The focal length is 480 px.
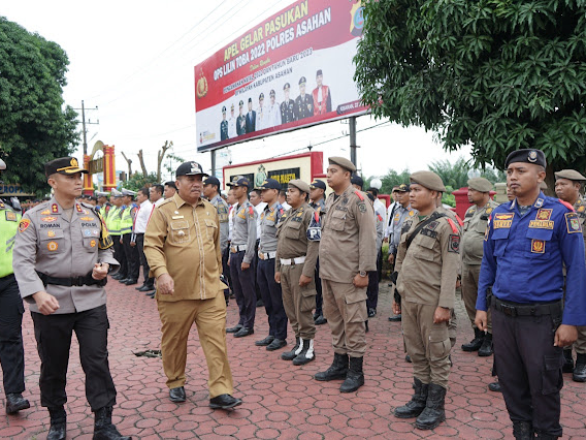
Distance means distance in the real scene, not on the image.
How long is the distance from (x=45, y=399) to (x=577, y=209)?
5061 mm

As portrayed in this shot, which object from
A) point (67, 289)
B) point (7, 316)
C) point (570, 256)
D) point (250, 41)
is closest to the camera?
point (570, 256)

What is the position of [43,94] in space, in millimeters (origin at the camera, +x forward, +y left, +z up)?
(21945, 11124, 5601)

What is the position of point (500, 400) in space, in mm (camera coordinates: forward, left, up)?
(4174, -1814, -1571)

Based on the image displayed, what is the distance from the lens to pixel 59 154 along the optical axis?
2319cm

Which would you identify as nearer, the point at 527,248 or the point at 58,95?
the point at 527,248

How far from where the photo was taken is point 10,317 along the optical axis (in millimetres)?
4186

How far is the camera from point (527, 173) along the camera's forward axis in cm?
310

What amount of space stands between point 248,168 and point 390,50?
32.8 ft

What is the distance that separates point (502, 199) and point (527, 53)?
4.94 metres

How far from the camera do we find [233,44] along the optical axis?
21.2 m

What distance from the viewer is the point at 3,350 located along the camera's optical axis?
4.14 m

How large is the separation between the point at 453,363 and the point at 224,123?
1854cm

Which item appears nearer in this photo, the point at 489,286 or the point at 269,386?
the point at 489,286

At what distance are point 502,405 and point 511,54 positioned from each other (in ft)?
12.1

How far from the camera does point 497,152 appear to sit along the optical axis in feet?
18.8

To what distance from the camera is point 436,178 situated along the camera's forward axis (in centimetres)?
391

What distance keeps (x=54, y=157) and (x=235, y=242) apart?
19.9m

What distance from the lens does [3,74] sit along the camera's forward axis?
20.6 m

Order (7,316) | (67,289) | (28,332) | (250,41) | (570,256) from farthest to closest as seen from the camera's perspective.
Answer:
(250,41)
(28,332)
(7,316)
(67,289)
(570,256)

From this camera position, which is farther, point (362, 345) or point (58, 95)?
point (58, 95)

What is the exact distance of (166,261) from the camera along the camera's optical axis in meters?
4.14

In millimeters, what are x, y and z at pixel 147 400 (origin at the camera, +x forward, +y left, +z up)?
(4382, 1309, -1616)
